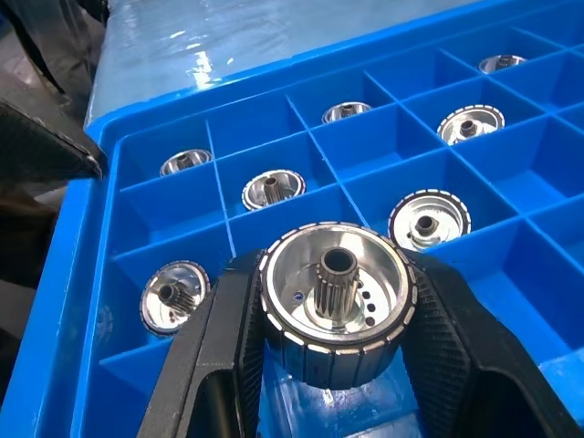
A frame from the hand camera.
farther item, the spot at pixel (354, 264) vs the spot at pixel (105, 130)	spot at pixel (105, 130)
the spot at pixel (253, 55) or the spot at pixel (190, 322) farther away	spot at pixel (253, 55)
z offset the spot at pixel (495, 89) from the spot at pixel (281, 357) (centimetres)	13
depth to the spot at pixel (557, 224) (centimetres)	15
